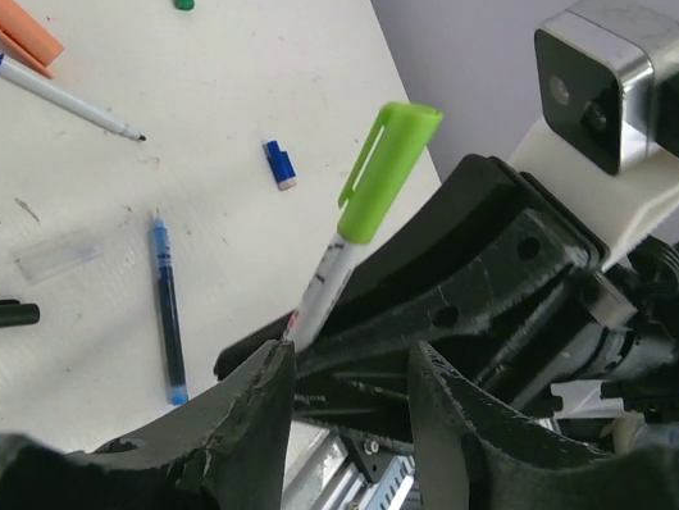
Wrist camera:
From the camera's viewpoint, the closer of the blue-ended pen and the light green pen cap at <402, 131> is the light green pen cap.
